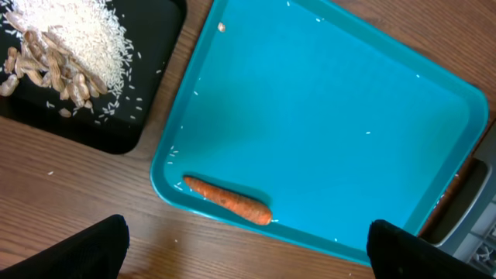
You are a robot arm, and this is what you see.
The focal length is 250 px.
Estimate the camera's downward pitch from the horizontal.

72°

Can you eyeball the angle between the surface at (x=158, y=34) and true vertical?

88°

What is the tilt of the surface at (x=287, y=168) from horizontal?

0°

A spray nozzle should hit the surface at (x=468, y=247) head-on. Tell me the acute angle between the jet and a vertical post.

57°

